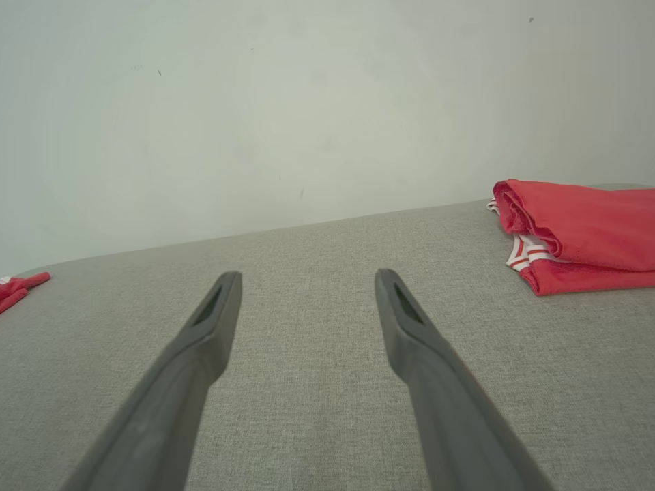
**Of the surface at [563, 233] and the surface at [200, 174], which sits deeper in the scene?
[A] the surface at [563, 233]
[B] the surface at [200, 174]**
B

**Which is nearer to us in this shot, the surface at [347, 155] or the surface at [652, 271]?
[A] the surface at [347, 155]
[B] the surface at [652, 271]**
B

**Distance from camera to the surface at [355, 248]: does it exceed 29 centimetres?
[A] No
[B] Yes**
B

